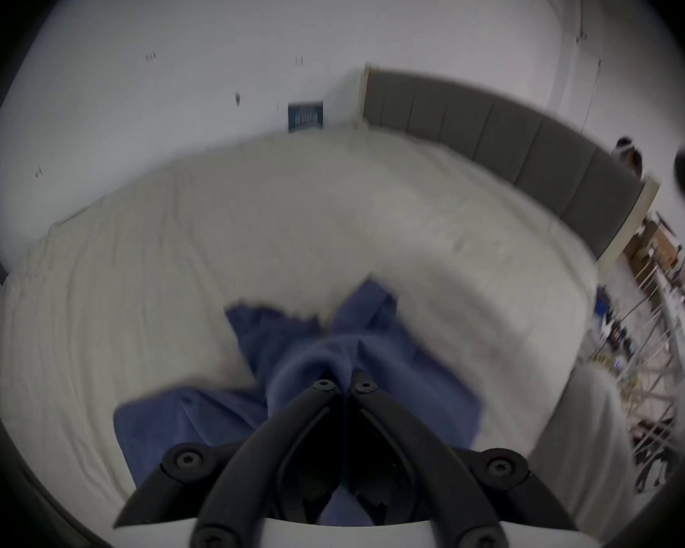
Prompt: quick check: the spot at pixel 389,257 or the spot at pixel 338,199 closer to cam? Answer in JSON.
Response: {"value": "spot at pixel 389,257"}

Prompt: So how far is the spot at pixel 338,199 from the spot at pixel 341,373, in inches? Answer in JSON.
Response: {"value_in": 13.9}

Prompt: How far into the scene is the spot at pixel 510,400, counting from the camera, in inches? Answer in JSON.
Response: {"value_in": 7.3}

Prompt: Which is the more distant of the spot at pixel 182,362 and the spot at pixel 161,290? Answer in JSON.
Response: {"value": "spot at pixel 161,290"}

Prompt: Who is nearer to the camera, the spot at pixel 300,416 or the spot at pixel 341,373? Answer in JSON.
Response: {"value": "spot at pixel 300,416"}

